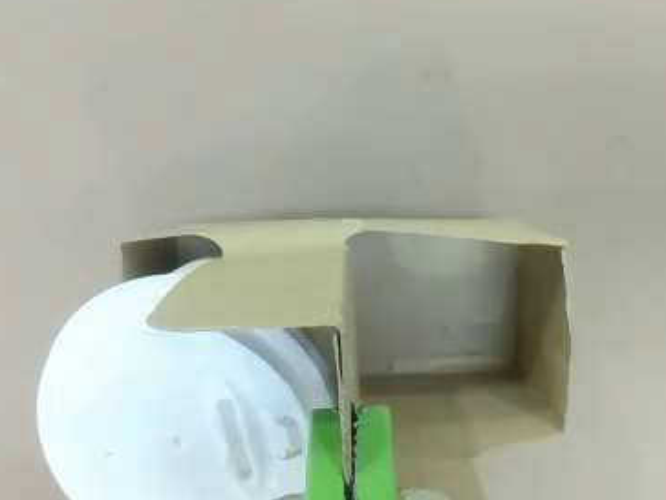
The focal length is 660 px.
The surface at (x=637, y=158) vs the surface at (x=211, y=387): is the first one farther from the camera?
yes
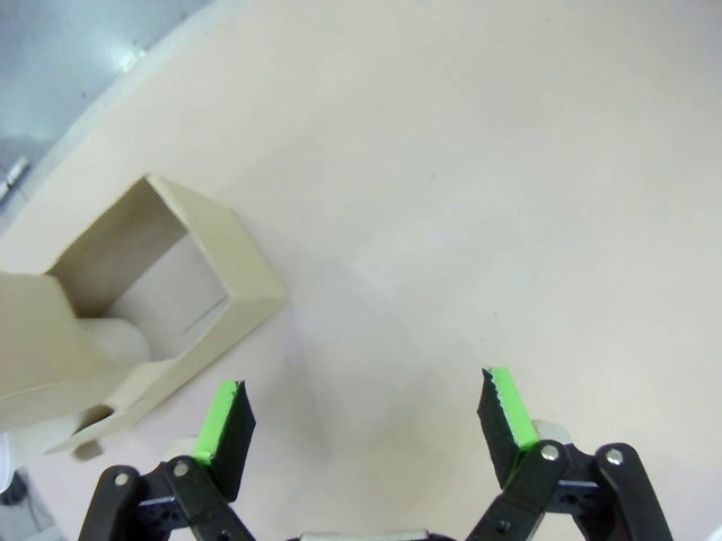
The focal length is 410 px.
The surface at (x=498, y=444) vs the surface at (x=368, y=77): is the first one farther from the camera?
no
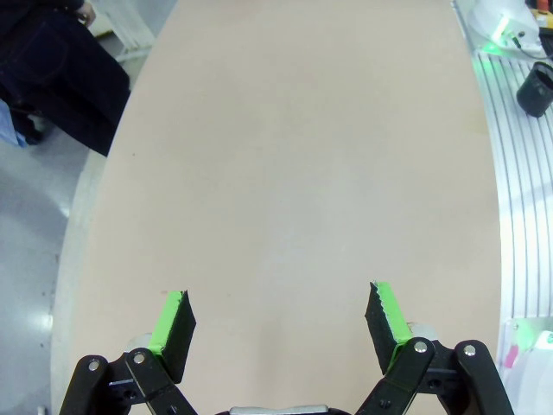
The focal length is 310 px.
The surface at (x=289, y=184) vs the surface at (x=34, y=168): is the first one farther from the camera?
no
